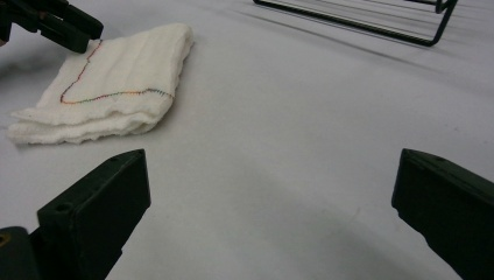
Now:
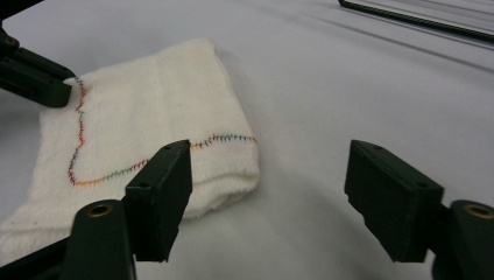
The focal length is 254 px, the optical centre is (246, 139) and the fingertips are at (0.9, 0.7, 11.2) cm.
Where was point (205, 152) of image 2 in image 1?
[140, 97]
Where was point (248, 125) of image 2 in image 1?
[171, 85]
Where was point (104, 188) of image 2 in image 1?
[76, 108]
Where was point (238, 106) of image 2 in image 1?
[170, 72]
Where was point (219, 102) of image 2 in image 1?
[162, 67]
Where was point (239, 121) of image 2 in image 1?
[165, 82]
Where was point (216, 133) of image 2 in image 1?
[149, 87]
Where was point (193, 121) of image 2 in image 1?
[142, 77]
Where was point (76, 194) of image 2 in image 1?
[59, 107]
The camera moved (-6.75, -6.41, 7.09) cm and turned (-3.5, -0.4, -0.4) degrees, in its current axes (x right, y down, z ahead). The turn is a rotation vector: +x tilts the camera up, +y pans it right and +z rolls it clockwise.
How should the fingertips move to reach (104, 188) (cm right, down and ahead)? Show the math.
Same point in image 1: (76, 108)
Lens distortion: small
Without the rotation = (76, 108) rotated by (3.5, 0.4, 0.4) degrees = (77, 91)
Disparity in y = 91 − 188 = -97 px
Pixels from centre = 91 − 139 = -48 px
Depth = (focal length × move down − pixels from centre × move ahead) ÷ disparity = (254 × (-6.41) − (-48) × 7.09) ÷ (-97) = (-1628.14 − (-340.32)) ÷ (-97) = -1287.82 ÷ (-97) = 13.3 cm
Right of the camera = (x − centre x) × depth ÷ focal length = (104 − 246) × 13.3 ÷ 254 = -7.4 cm
Down from the camera = (y − centre y) × depth ÷ focal length = (188 − 139) × 13.3 ÷ 254 = 2.6 cm
Offset = (right, down, depth) − fingertips = (-7.4, 2.6, 13.3) − (0.9, 0.7, 11.2) = (-8.3, 1.9, 2.1) cm
Between the fingers? no
